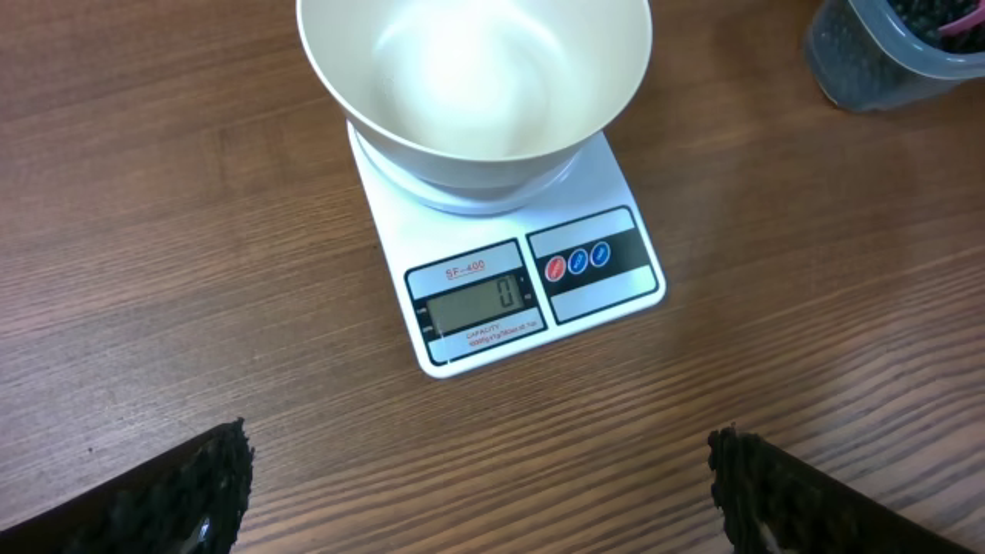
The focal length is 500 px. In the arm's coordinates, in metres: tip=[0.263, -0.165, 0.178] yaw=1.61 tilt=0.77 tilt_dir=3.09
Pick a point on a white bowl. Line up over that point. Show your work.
White bowl: at (477, 85)
Going straight down, the gripper lands at: (461, 445)
Error right in the image ≈ 0.003 m
Error up in the image ≈ 0.201 m
Image right, in the arm's axes = (cos(yaw), sin(yaw)) = (cos(1.61), sin(1.61)) = (-0.039, 0.999)
Image up, in the arm's axes = (-sin(yaw), cos(yaw)) = (-0.999, -0.039)
Move = error right · image right + error up · image up = 0.003 · (-0.039, 0.999) + 0.201 · (-0.999, -0.039) = (-0.201, -0.005) m
New position = tip + move = (0.263, -0.165) + (-0.201, -0.005) = (0.062, -0.170) m
Distance to move = √((-0.201)² + (-0.005)²) = 0.201 m
Lined up before the move (within 0.02 m)? 0.201 ≥ 0.02, so no
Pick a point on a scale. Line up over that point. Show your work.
Scale: at (525, 263)
Going straight down, the gripper lands at: (461, 445)
Error right in the image ≈ 0.034 m
Error up in the image ≈ 0.099 m
Image right, in the arm's axes = (cos(yaw), sin(yaw)) = (cos(1.61), sin(1.61)) = (-0.039, 0.999)
Image up, in the arm's axes = (-sin(yaw), cos(yaw)) = (-0.999, -0.039)
Move = error right · image right + error up · image up = 0.034 · (-0.039, 0.999) + 0.099 · (-0.999, -0.039) = (-0.100, 0.030) m
New position = tip + move = (0.263, -0.165) + (-0.100, 0.030) = (0.163, -0.135) m
Distance to move = √((-0.100)² + 0.030²) = 0.104 m
Lined up before the move (within 0.02 m)? 0.104 ≥ 0.02, so no
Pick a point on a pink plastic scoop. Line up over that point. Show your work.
Pink plastic scoop: at (956, 28)
Going straight down, the gripper lands at: (461, 445)
Error right in the image ≈ 0.288 m
Error up in the image ≈ 0.238 m
Image right, in the arm's axes = (cos(yaw), sin(yaw)) = (cos(1.61), sin(1.61)) = (-0.039, 0.999)
Image up, in the arm's axes = (-sin(yaw), cos(yaw)) = (-0.999, -0.039)
Move = error right · image right + error up · image up = 0.288 · (-0.039, 0.999) + 0.238 · (-0.999, -0.039) = (-0.249, 0.278) m
New position = tip + move = (0.263, -0.165) + (-0.249, 0.278) = (0.014, 0.113) m
Distance to move = √((-0.249)² + 0.278²) = 0.373 m
Lined up before the move (within 0.02 m)? 0.373 ≥ 0.02, so no
